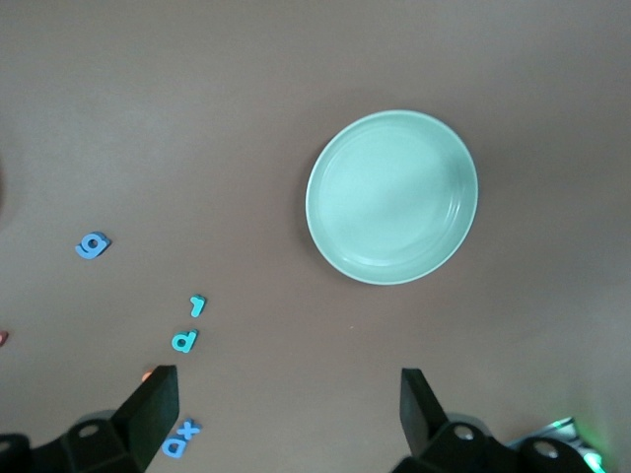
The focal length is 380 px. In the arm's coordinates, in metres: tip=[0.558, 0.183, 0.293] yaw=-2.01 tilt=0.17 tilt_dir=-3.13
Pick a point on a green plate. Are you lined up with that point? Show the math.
Green plate: pixel (392, 186)
Spot straight below the gripper: (287, 222)
Gap right in the image ≈ 0.124 m
Gap up in the image ≈ 0.040 m
Image right, in the arm's axes = (cos(yaw), sin(yaw)) = (cos(-2.01), sin(-2.01)) = (-0.425, -0.905)
Image up, in the arm's axes = (-sin(yaw), cos(yaw)) = (0.905, -0.425)
Move = gap right * image right + gap up * image up = 0.124 * (-0.425, -0.905) + 0.040 * (0.905, -0.425) = (-0.016, -0.129) m
New position = tip + move = (0.558, 0.183) + (-0.016, -0.129) = (0.542, 0.054) m
Distance to move = sqrt((-0.016)^2 + (-0.129)^2) = 0.130 m
Lined up (within 0.02 m)? 0.130 >= 0.02, so no
